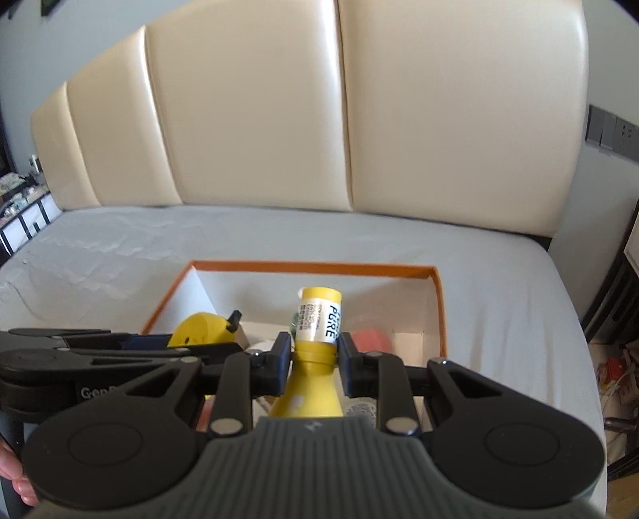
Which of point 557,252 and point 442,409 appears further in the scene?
point 557,252

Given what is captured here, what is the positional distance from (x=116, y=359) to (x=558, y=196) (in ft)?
2.149

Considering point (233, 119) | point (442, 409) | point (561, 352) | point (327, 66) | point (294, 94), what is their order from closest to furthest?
point (442, 409)
point (561, 352)
point (327, 66)
point (294, 94)
point (233, 119)

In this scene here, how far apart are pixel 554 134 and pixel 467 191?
0.208m

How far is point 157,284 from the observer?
0.504 m

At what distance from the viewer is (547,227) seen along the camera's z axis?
1.530ft

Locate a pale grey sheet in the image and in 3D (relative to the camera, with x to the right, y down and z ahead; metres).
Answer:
(360, 244), at (0.080, -0.046, 0.526)

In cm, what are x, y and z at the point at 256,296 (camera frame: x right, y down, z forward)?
(-7.2, 3.2, 36.6)

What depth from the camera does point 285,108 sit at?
0.500m

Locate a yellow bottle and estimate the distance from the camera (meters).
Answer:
[319, 319], 0.137 meters

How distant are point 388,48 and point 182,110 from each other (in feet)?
1.497

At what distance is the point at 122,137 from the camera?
65.3cm

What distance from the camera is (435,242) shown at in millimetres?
509

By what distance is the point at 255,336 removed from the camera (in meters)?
0.388

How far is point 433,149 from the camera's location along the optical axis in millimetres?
461

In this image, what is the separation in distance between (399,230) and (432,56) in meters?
0.326

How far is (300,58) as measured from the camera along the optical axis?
42.8 cm

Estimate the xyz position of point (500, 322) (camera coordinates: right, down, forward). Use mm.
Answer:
(253, 72, 349)

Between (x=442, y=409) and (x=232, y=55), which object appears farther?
(x=232, y=55)
